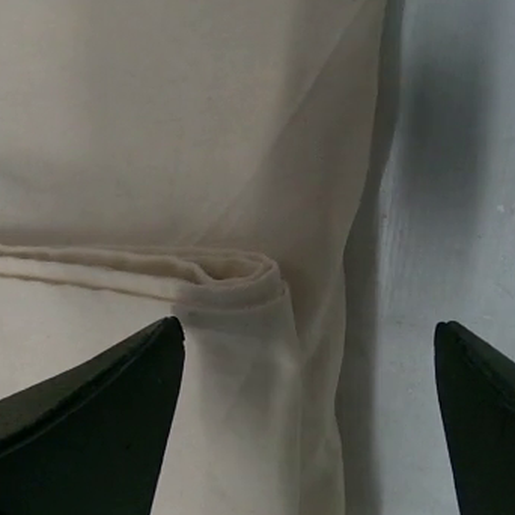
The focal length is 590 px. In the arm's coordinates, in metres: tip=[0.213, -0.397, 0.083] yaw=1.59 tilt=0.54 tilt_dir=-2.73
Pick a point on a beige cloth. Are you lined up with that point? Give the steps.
Beige cloth: pixel (89, 70)
Where the gripper would land: (349, 263)
Gap right in the picture ≈ -0.093 m
Gap up in the picture ≈ 0.058 m
Picture right, in the arm's axes = (cos(yaw), sin(yaw)) = (cos(1.59), sin(1.59)) = (-0.019, 1.000)
Picture up, in the arm's axes = (-sin(yaw), cos(yaw)) = (-1.000, -0.019)
Move = gap right × picture right + gap up × picture up = -0.093 × (-0.019, 1.000) + 0.058 × (-1.000, -0.019) = (-0.056, -0.094) m
New position = tip + move = (0.213, -0.397) + (-0.056, -0.094) = (0.157, -0.491) m
Length of the move = √((-0.056)² + (-0.094)²) = 0.109 m
Lined up (within 0.02 m)? 0.109 ≥ 0.02, so no
